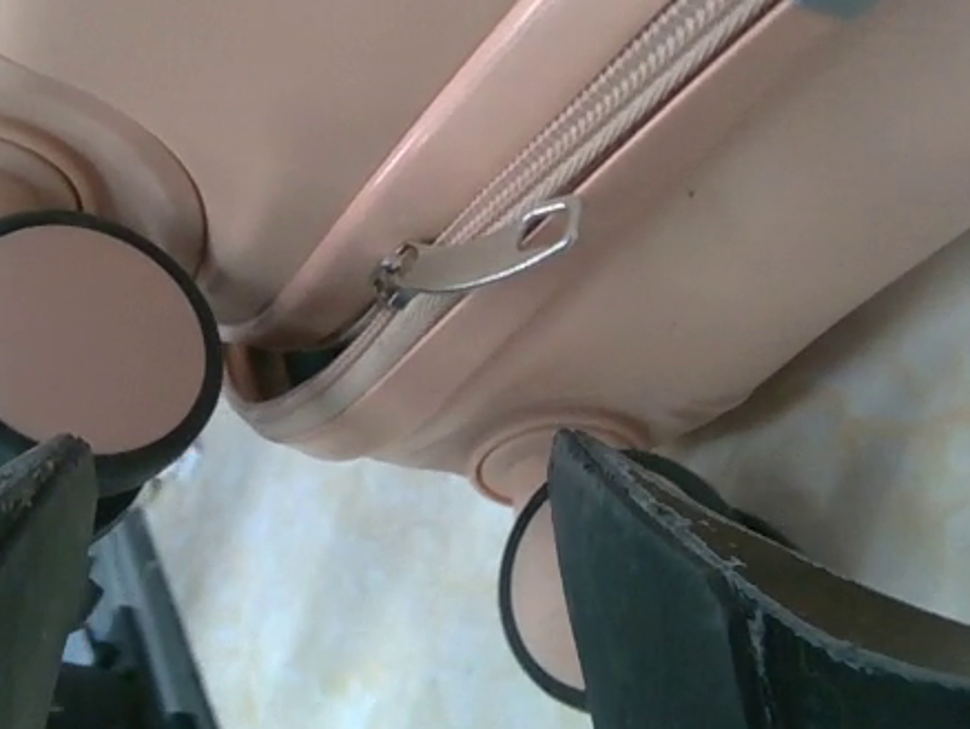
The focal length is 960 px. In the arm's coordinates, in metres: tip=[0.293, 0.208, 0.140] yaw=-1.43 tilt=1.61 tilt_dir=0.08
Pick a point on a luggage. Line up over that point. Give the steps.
Luggage: at (494, 136)
Spot straight below the gripper: (872, 643)
Offset right in the picture ≈ 0.042 m (as if seen from straight overhead; perspective puts the point's pixel left of the landing spot)
Offset up in the picture ≈ 0.038 m
Picture right, in the arm's axes = (cos(yaw), sin(yaw)) = (cos(-1.43), sin(-1.43)) = (0.140, -0.990)
Picture up, in the arm's axes = (-sin(yaw), cos(yaw)) = (0.990, 0.140)
Move = offset right × picture right + offset up × picture up = 0.042 × (0.140, -0.990) + 0.038 × (0.990, 0.140) = (0.044, -0.036) m
Target = tip + move = (0.293, 0.208) + (0.044, -0.036) = (0.337, 0.172) m
Length of the move = √(0.044² + (-0.036)²) = 0.057 m
Lined up to begin with (within 0.02 m)? 0.057 ≥ 0.02, so no
